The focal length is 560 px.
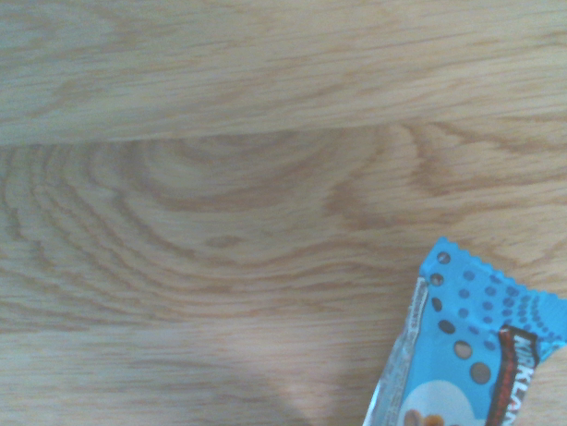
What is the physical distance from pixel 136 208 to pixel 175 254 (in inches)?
0.66

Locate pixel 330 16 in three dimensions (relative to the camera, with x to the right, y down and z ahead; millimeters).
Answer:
(13, -56, 160)

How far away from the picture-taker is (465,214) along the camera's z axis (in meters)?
0.153

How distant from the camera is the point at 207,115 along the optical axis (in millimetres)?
157

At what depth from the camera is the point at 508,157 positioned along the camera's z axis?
155 millimetres

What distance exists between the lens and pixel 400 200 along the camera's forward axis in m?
0.154

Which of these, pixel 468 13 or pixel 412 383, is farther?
pixel 468 13

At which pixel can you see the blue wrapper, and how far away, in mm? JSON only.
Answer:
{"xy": [468, 353], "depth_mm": 131}

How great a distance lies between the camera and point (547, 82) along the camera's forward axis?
0.516ft

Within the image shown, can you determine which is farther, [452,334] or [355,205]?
[355,205]

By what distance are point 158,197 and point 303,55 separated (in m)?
0.057

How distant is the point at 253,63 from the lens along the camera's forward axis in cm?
15.8

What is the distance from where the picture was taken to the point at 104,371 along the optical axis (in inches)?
5.87

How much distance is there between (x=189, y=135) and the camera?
6.14 inches

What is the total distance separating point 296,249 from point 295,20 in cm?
6.5

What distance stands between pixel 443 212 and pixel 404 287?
0.076 feet

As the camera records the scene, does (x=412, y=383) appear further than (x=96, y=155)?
No

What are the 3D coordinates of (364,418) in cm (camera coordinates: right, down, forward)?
(2.1, 5.4, 14.8)
